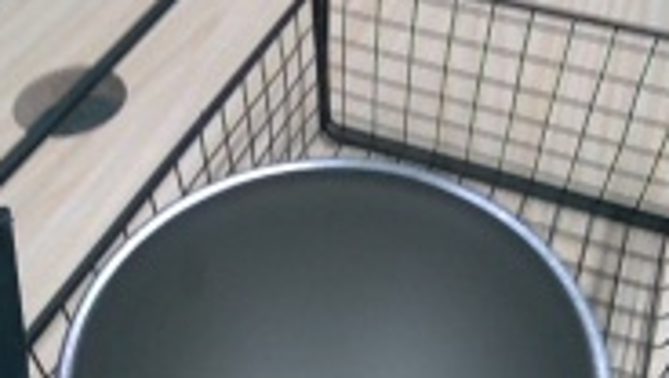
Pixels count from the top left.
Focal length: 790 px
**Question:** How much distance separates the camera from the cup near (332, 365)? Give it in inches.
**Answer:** Its depth is about 7.3 in.

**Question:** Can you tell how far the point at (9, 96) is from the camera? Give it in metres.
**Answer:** Roughly 0.354 m from the viewpoint.

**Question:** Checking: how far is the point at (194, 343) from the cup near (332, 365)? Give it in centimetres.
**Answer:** Somewhere around 3.7 cm.

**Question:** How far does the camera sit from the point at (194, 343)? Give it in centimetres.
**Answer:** Looks like 16.3 cm.

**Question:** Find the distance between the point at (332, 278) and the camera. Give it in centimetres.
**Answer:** Looks like 16.9 cm.

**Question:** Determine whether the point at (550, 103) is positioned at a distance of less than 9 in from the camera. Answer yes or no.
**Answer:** No

